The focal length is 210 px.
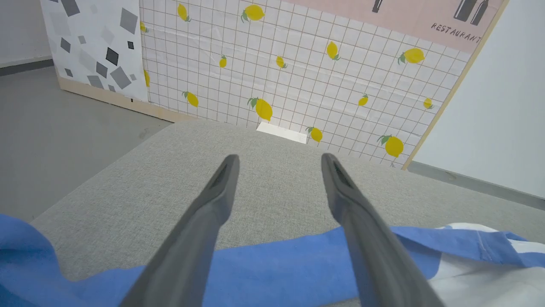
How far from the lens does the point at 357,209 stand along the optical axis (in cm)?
8.6

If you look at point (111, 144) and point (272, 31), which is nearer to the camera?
point (272, 31)

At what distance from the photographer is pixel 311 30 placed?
75.1 centimetres

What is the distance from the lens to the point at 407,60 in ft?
2.425

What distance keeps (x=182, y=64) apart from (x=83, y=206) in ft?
2.709

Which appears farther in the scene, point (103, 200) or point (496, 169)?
point (496, 169)

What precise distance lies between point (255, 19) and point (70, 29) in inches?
34.90

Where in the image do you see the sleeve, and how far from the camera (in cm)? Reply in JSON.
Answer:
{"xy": [277, 268], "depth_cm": 19.4}

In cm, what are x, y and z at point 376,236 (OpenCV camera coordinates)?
(3.8, 3.3, 7.5)

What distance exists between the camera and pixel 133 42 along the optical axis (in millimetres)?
892

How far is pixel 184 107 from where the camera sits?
101.6 centimetres

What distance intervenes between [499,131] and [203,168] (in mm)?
1371

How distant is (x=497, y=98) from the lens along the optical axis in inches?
35.07

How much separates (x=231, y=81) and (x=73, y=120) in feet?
2.563

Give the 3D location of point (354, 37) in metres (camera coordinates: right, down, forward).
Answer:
(0.293, -0.384, 0.738)

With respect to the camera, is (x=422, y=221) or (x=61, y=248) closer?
(x=61, y=248)

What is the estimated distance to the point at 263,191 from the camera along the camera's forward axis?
0.288 metres

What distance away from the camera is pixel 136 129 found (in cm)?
98.9
